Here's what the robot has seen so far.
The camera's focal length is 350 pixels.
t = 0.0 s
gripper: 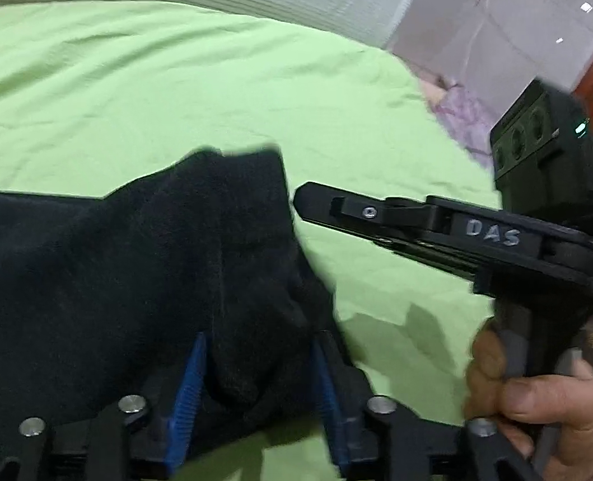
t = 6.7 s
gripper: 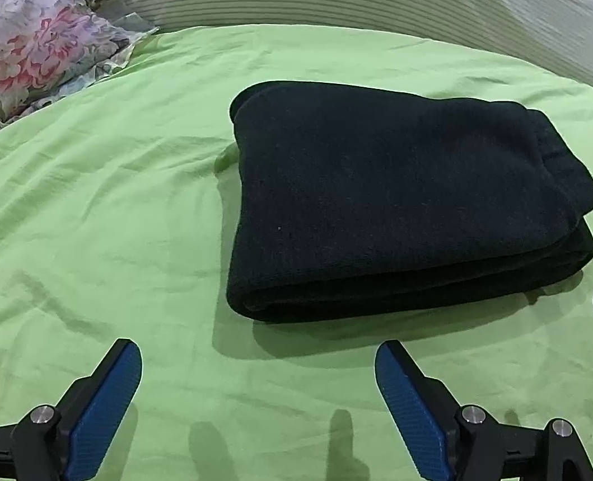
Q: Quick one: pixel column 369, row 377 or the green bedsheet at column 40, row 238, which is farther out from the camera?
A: My answer is the green bedsheet at column 40, row 238.
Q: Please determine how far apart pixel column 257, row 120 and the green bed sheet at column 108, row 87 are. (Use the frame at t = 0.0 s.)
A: Estimated: 18.0 cm.
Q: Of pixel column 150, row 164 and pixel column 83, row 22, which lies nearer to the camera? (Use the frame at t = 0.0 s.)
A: Pixel column 150, row 164.
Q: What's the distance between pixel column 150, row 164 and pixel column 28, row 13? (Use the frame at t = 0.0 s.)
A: Close to 35.1 cm.
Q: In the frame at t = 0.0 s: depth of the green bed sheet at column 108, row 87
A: Around 33.3 cm.
